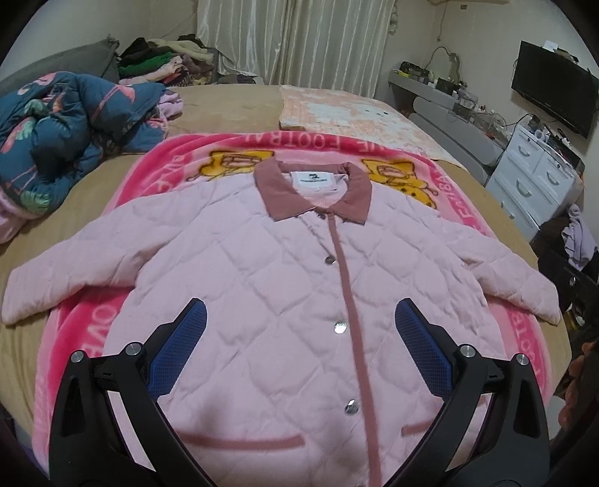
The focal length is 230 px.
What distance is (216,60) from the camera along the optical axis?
5.853 ft

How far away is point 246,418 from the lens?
0.164 metres

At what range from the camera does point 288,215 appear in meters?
0.374

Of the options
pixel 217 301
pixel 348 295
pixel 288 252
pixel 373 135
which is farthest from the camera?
pixel 373 135

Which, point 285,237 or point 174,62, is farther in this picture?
point 174,62

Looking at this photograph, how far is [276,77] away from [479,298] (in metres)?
2.618

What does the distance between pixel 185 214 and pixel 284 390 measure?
0.963 ft

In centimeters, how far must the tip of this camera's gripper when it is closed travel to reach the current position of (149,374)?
9.1

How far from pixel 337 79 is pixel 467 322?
2.765m

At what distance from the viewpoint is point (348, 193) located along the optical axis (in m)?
0.426

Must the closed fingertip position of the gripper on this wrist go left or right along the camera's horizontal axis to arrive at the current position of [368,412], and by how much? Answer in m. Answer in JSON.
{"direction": "right", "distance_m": 0.071}

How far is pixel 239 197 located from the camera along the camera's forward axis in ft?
1.277

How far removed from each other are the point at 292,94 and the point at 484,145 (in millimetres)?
1348

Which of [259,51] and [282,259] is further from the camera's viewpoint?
[259,51]

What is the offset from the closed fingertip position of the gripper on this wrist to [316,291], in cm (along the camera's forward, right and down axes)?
(15.7, 2.1, 3.2)

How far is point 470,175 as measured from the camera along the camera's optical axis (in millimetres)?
738

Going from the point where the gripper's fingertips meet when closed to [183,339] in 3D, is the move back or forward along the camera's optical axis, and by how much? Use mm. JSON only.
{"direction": "back", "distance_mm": 47}

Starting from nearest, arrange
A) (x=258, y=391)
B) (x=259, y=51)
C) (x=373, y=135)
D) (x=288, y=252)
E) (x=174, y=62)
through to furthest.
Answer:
(x=258, y=391) < (x=288, y=252) < (x=373, y=135) < (x=174, y=62) < (x=259, y=51)

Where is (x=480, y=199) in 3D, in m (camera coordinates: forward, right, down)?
(0.601, 0.616, -0.133)

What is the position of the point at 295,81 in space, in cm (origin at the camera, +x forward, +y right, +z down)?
(215.5, -5.2, -176.1)

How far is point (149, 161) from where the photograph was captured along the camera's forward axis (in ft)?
1.531

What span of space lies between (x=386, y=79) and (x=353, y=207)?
2.796 m

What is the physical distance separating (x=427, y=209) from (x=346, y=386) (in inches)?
15.34

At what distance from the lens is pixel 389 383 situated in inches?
8.01

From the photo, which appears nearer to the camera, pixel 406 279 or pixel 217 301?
pixel 217 301

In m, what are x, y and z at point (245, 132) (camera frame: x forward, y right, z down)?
(0.686, -0.177, -0.348)

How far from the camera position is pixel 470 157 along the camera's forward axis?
1.267 metres
